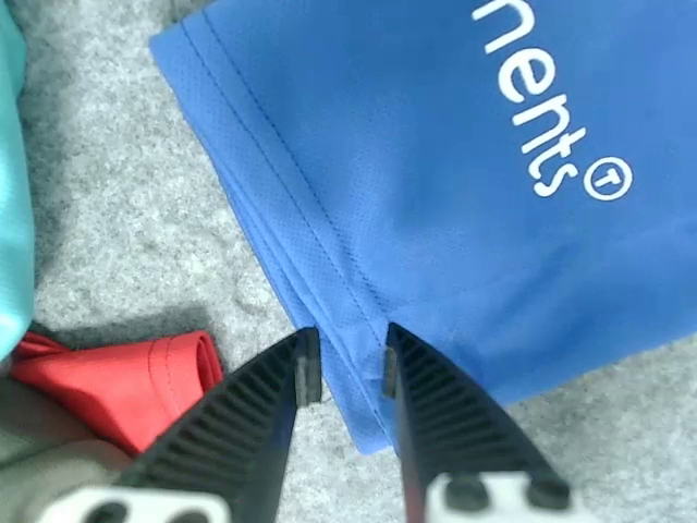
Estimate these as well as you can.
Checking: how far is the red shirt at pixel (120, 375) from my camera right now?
About 5.8 inches.
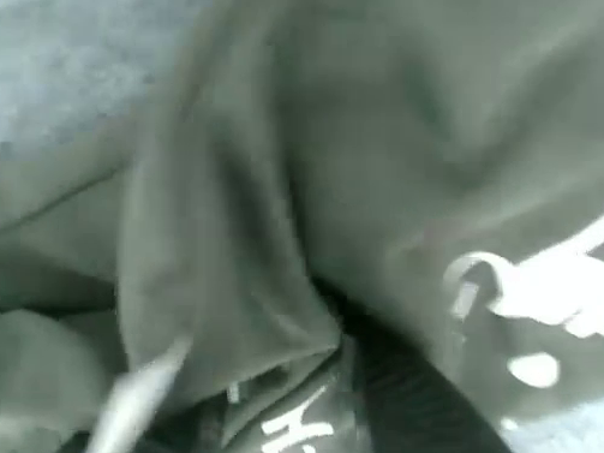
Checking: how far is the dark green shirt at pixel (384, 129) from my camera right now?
About 4.2 inches.
